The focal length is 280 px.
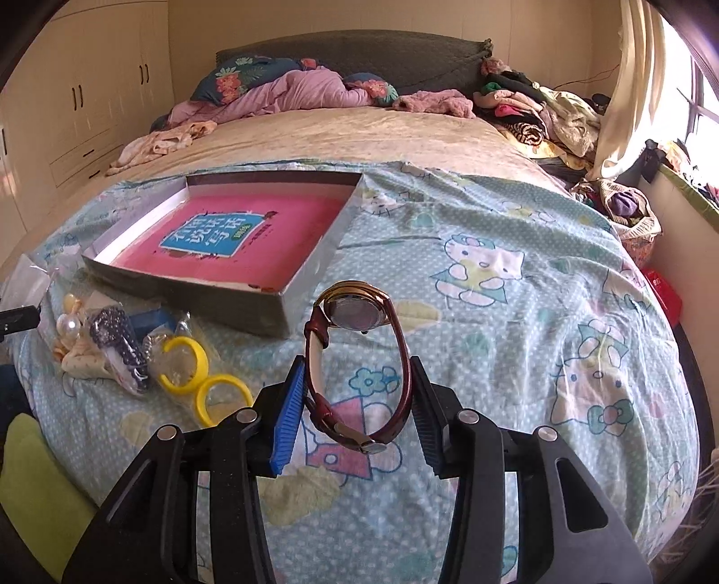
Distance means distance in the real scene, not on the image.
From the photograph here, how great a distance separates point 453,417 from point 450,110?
1501mm

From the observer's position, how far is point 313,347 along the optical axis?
0.119 m

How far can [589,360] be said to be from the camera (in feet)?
0.544

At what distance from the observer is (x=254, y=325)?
18.3cm

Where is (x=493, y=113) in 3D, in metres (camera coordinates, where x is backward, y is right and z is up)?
(-1.206, 0.796, 1.060)

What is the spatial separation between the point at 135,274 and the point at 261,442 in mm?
206

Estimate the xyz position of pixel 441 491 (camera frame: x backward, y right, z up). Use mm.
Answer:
(-111, 43, -101)

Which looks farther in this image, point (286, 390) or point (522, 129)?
point (522, 129)

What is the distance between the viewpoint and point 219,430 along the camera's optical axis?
2.50 inches

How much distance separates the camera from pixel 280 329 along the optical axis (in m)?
0.178

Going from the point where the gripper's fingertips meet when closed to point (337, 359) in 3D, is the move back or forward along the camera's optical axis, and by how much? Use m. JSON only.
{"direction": "forward", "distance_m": 0.044}

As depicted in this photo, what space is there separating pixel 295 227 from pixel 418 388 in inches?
9.23

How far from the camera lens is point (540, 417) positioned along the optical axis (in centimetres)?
14.2

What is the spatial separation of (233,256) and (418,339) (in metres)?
0.187

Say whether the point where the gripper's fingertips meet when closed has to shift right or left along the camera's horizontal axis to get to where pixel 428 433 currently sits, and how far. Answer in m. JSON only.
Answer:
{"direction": "right", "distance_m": 0.021}

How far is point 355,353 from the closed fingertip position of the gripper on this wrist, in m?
0.046

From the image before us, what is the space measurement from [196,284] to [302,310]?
7.8cm

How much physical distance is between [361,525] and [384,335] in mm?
121

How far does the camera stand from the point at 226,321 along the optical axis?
189 mm

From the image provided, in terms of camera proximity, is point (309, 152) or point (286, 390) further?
point (309, 152)

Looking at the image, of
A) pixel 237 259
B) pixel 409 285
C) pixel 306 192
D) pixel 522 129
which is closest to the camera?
pixel 409 285

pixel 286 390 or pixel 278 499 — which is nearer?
pixel 286 390

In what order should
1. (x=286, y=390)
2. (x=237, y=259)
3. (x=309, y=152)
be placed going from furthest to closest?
(x=309, y=152)
(x=237, y=259)
(x=286, y=390)

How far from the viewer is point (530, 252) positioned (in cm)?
26.6

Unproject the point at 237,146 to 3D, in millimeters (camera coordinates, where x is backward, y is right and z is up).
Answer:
(-661, -346, 431)

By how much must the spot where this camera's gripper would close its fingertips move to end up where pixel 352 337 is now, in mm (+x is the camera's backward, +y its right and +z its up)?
(-54, -4, 9)

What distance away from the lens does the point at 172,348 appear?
148 mm
